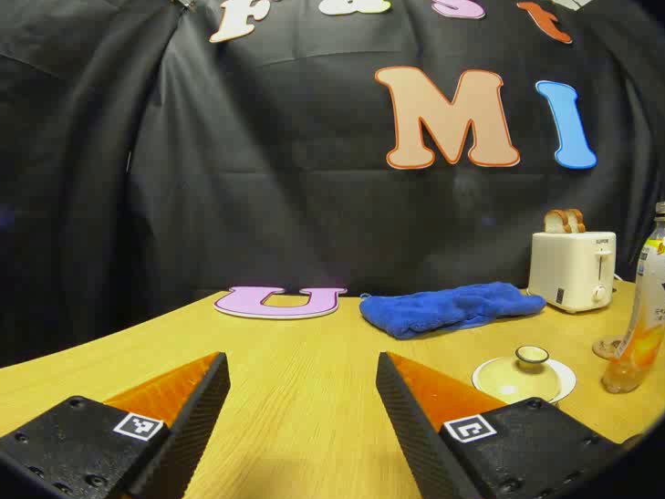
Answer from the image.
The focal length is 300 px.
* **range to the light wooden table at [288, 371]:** 0.32 m
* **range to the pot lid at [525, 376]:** 0.25 m
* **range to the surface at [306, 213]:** 0.76 m
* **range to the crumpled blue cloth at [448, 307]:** 0.45 m
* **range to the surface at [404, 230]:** 0.73 m
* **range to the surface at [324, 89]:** 0.68 m
